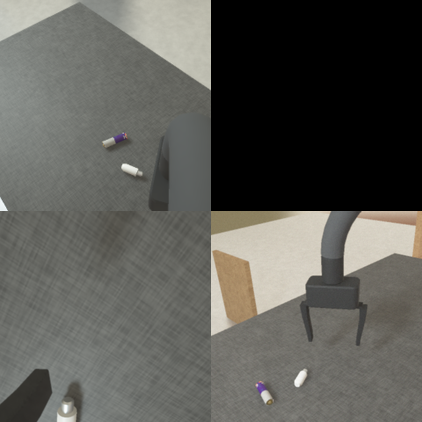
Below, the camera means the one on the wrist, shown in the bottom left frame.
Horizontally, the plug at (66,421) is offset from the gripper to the left.
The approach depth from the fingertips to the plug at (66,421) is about 43 mm.
